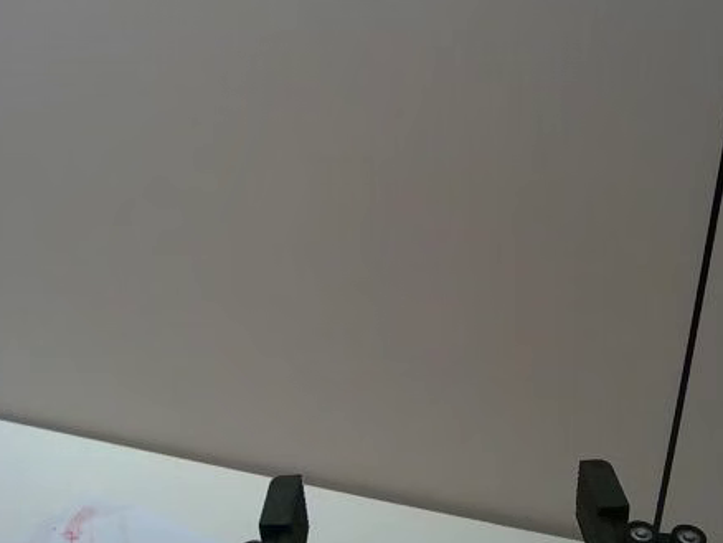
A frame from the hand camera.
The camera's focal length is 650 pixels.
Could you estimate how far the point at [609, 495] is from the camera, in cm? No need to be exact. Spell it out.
Fourteen centimetres.
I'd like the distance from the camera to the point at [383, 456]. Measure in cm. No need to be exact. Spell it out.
Forty-seven centimetres.
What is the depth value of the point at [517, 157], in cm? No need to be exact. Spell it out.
Thirty-six centimetres.
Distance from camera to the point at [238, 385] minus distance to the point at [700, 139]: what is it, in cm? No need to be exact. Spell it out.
Nineteen centimetres.
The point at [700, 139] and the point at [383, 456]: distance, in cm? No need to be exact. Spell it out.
Thirty centimetres.
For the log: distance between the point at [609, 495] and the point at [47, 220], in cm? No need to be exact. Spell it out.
Forty-nine centimetres.
